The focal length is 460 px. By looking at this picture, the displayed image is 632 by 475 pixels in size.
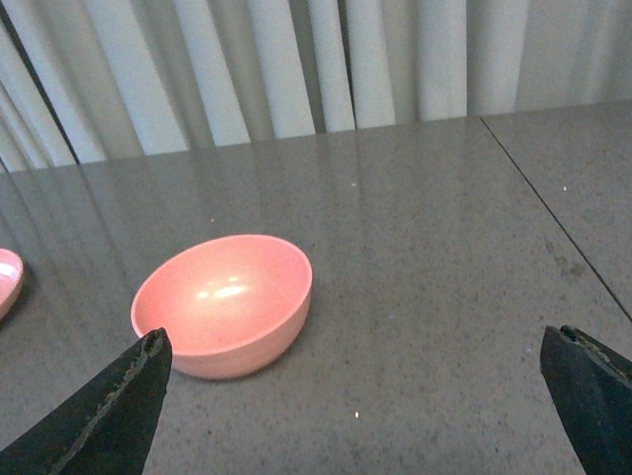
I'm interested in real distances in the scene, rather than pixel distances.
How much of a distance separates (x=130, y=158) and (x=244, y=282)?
1.491 ft

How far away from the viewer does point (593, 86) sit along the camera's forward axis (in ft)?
2.281

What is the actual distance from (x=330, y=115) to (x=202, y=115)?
0.209 metres

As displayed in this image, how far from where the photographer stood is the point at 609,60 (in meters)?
0.679

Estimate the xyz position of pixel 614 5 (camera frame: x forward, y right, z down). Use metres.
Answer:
(0.634, 0.411, -0.321)

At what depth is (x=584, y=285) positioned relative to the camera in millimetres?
370

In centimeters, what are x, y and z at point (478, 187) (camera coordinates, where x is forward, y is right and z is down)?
(52.0, 18.4, -5.7)

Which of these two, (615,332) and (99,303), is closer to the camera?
(615,332)

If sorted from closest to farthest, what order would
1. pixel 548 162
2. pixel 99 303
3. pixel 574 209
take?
pixel 99 303 → pixel 574 209 → pixel 548 162

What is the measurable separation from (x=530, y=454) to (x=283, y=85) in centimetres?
57.2

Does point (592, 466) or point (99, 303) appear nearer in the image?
point (592, 466)

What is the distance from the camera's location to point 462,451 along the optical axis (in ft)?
0.878

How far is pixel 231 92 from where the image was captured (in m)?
0.697

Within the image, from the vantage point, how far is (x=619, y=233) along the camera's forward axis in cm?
42.0

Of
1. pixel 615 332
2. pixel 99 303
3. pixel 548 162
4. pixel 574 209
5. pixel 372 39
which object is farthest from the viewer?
pixel 372 39

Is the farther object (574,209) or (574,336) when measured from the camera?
(574,209)

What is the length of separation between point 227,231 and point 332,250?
131mm

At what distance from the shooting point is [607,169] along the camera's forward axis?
51.9 centimetres

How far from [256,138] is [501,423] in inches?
23.06

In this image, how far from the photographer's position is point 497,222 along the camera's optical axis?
45.9 centimetres

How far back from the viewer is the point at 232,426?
0.300 metres

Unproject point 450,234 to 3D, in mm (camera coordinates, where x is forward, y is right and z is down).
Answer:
(452, 132, -3)

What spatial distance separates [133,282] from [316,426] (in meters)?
0.254
